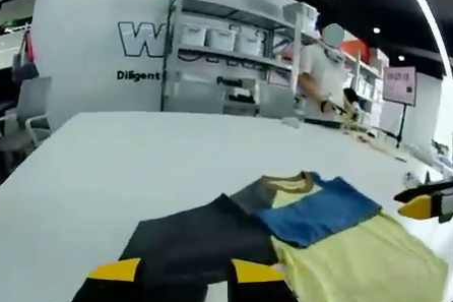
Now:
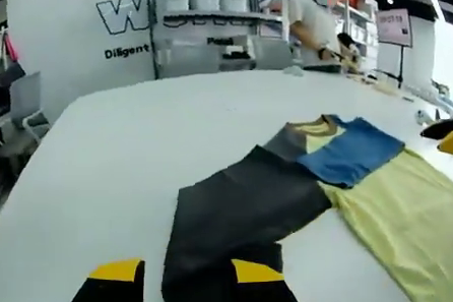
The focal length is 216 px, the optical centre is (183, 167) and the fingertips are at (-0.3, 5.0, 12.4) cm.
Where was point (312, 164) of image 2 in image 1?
[271, 219]
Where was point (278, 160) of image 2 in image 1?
[240, 211]
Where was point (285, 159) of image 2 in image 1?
[246, 211]
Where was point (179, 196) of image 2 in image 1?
[138, 227]
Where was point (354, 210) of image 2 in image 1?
[298, 270]
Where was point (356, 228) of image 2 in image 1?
[295, 286]
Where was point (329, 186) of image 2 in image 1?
[281, 243]
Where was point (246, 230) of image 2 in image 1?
[190, 268]
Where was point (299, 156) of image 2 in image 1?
[261, 209]
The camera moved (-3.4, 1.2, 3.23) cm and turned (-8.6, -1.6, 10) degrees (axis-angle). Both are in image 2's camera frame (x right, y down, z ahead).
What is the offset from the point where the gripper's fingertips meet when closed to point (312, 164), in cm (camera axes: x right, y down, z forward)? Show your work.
Match in image 1: (271, 219)
Lens distortion: too large to triangulate
Depth ≈ 26.5 cm
Right of the camera ≈ 18.0 cm
Down from the camera ≈ -0.4 cm
Offset = (right, down, depth) - fingertips = (18.0, -0.4, 26.5) - (-0.3, 5.0, 12.4) = (18.3, -5.4, 14.1) cm
Would the fingertips close on that exact spot? no
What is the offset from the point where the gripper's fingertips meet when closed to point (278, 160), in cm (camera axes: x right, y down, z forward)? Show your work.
Match in image 1: (240, 211)
Lens distortion: too large to triangulate
Depth ≈ 28.2 cm
Right of the camera ≈ 13.3 cm
Down from the camera ≈ -1.0 cm
Offset = (right, down, depth) - fingertips = (13.3, -1.0, 28.2) - (-0.3, 5.0, 12.4) = (13.6, -6.0, 15.8) cm
Would the fingertips close on that exact spot? no
